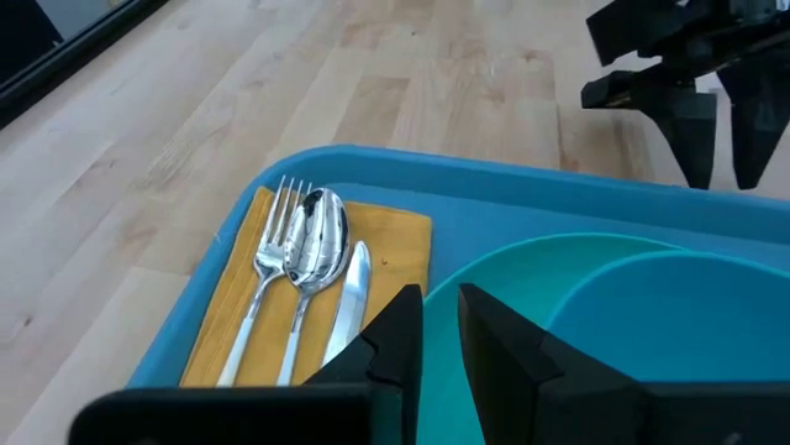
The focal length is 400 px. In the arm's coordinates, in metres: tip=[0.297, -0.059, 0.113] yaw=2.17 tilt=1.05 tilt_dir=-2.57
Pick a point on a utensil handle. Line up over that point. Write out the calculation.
Utensil handle: pixel (289, 360)
Spot straight below the gripper: (409, 418)
Offset right in the image ≈ -0.064 m
Offset up in the image ≈ 0.025 m
Image right, in the arm's axes = (cos(yaw), sin(yaw)) = (cos(2.17), sin(2.17)) = (-0.564, 0.826)
Image up, in the arm's axes = (-sin(yaw), cos(yaw)) = (-0.826, -0.564)
Move = offset right × image right + offset up × image up = -0.064 × (-0.564, 0.826) + 0.025 × (-0.826, -0.564) = (0.015, -0.067) m
New position = tip + move = (0.297, -0.059) + (0.015, -0.067) = (0.312, -0.126) m
Length of the move = √(0.015² + (-0.067)²) = 0.069 m
Lined up already (within 0.02 m)? 0.069 ≥ 0.02, so no
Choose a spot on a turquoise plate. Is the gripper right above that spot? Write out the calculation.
Turquoise plate: pixel (541, 273)
Spot straight below the gripper: (409, 418)
Offset right in the image ≈ 0.077 m
Offset up in the image ≈ 0.074 m
Image right, in the arm's axes = (cos(yaw), sin(yaw)) = (cos(2.17), sin(2.17)) = (-0.564, 0.826)
Image up, in the arm's axes = (-sin(yaw), cos(yaw)) = (-0.826, -0.564)
Move = offset right × image right + offset up × image up = 0.077 × (-0.564, 0.826) + 0.074 × (-0.826, -0.564) = (-0.105, 0.022) m
New position = tip + move = (0.297, -0.059) + (-0.105, 0.022) = (0.192, -0.037) m
Length of the move = √((-0.105)² + 0.022²) = 0.107 m
Lined up (within 0.02 m)? 0.107 ≥ 0.02, so no
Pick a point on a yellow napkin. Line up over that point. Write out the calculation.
Yellow napkin: pixel (393, 230)
Spot straight below the gripper: (409, 418)
Offset right in the image ≈ -0.009 m
Offset up in the image ≈ 0.110 m
Image right, in the arm's axes = (cos(yaw), sin(yaw)) = (cos(2.17), sin(2.17)) = (-0.564, 0.826)
Image up, in the arm's axes = (-sin(yaw), cos(yaw)) = (-0.826, -0.564)
Move = offset right × image right + offset up × image up = -0.009 × (-0.564, 0.826) + 0.110 × (-0.826, -0.564) = (-0.086, -0.069) m
New position = tip + move = (0.297, -0.059) + (-0.086, -0.069) = (0.211, -0.128) m
Length of the move = √((-0.086)² + (-0.069)²) = 0.110 m
Lined up already (within 0.02 m)? 0.110 ≥ 0.02, so no
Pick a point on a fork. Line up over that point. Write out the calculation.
Fork: pixel (267, 261)
Spot straight below the gripper: (409, 418)
Offset right in the image ≈ -0.087 m
Offset up in the image ≈ 0.086 m
Image right, in the arm's axes = (cos(yaw), sin(yaw)) = (cos(2.17), sin(2.17)) = (-0.564, 0.826)
Image up, in the arm's axes = (-sin(yaw), cos(yaw)) = (-0.826, -0.564)
Move = offset right × image right + offset up × image up = -0.087 × (-0.564, 0.826) + 0.086 × (-0.826, -0.564) = (-0.022, -0.120) m
New position = tip + move = (0.297, -0.059) + (-0.022, -0.120) = (0.275, -0.179) m
Length of the move = √((-0.022)² + (-0.120)²) = 0.122 m
Lined up already (within 0.02 m)? 0.122 ≥ 0.02, so no
